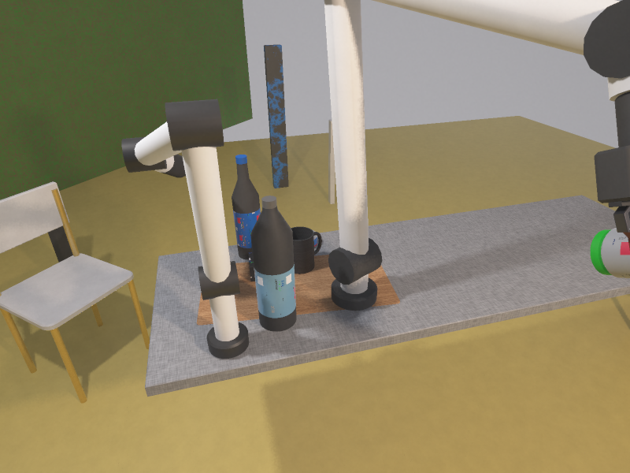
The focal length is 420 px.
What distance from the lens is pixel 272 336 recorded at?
945mm

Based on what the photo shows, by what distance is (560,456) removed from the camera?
64.56 inches

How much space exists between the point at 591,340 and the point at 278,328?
1996mm

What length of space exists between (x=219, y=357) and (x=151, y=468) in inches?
42.07

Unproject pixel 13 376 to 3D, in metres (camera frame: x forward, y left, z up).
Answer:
(2.036, 1.462, -0.679)

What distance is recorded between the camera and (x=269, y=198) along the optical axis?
84.6cm

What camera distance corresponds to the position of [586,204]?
59.83 inches

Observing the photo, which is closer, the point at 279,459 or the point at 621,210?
the point at 621,210

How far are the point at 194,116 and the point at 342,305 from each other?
59.7 centimetres

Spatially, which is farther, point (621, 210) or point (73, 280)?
point (73, 280)

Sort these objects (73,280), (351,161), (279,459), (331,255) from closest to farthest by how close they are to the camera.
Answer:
(351,161)
(331,255)
(279,459)
(73,280)

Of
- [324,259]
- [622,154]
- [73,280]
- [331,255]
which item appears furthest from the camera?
[73,280]

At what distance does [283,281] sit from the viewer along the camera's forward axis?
0.898 meters

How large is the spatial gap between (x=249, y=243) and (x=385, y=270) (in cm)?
39.3

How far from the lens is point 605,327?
227.3 centimetres

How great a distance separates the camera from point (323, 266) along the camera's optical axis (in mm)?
1188

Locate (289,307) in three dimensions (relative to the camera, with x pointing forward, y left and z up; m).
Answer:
(0.939, 0.057, -0.158)

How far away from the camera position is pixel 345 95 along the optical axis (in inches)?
32.35

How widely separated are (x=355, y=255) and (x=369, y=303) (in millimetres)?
136

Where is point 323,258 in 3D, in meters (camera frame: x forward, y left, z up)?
(1.225, -0.024, -0.066)

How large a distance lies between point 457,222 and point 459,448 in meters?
0.934

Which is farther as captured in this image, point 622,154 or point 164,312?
point 164,312

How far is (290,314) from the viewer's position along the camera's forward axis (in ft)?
3.121
